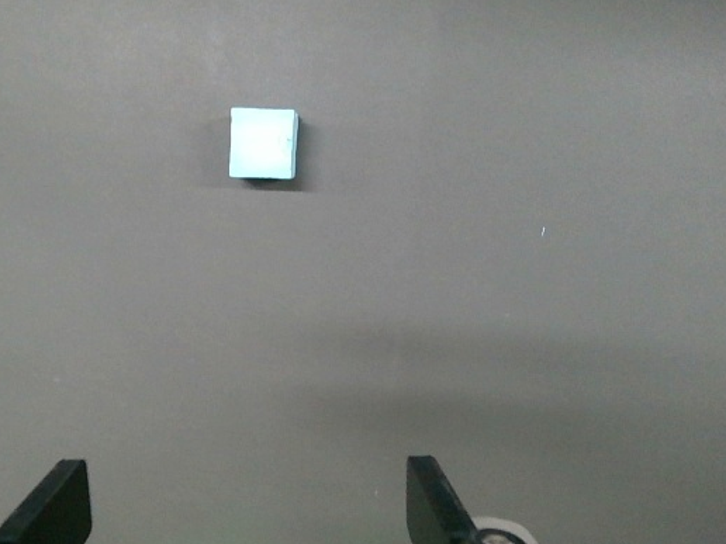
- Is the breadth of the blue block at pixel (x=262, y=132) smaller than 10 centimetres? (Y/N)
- Y
